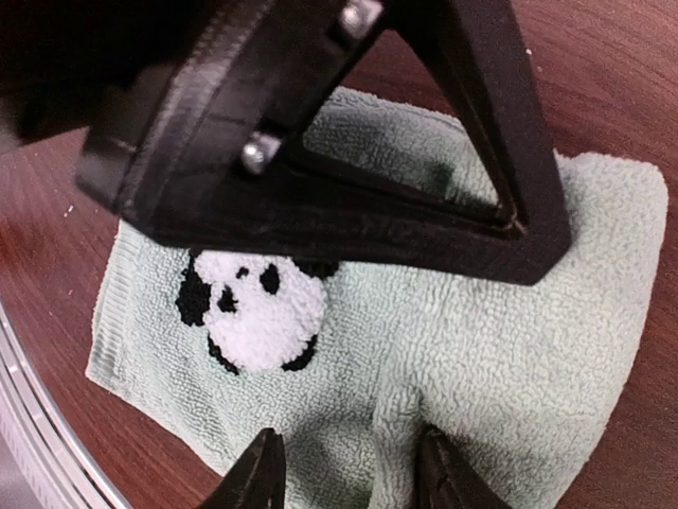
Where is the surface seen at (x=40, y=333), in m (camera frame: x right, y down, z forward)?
(-0.210, 0.056, 0.182)

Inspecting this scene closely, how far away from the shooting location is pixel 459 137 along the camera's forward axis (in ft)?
0.317

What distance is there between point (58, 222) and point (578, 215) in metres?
0.265

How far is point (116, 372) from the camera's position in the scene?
12.6 cm

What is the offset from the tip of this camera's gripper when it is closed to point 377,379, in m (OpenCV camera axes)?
(0.007, -0.020, 0.002)

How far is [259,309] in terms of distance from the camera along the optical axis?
0.105m

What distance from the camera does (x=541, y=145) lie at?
0.056m

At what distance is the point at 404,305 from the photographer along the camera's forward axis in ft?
0.300

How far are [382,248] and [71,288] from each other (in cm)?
20.0

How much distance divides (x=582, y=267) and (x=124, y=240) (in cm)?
15.7

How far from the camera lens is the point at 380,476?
0.085 m

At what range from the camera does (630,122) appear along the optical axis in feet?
0.289

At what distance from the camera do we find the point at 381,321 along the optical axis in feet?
0.311

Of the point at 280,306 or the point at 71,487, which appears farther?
the point at 71,487

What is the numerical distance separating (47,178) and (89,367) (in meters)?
0.163

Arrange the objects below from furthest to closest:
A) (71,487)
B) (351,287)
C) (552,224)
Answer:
(71,487)
(351,287)
(552,224)

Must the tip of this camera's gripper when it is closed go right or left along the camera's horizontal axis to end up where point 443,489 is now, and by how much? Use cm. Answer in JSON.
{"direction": "right", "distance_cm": 2.1}

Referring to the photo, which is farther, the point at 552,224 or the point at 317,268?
the point at 317,268

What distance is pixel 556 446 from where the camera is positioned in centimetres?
7.3

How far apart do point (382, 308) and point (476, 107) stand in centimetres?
5.8

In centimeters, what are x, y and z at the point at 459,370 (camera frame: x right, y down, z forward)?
(2.8, 2.9, 8.3)

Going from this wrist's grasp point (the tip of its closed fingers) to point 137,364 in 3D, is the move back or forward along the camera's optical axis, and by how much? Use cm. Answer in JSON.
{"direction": "forward", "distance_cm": 3.0}

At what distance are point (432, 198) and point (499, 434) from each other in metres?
0.063

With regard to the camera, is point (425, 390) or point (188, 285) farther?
point (188, 285)

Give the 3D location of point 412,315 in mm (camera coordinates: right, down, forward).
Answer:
(17, 16, 89)

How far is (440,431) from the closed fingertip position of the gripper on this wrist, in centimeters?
2.6

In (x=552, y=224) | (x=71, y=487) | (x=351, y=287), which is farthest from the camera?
(x=71, y=487)
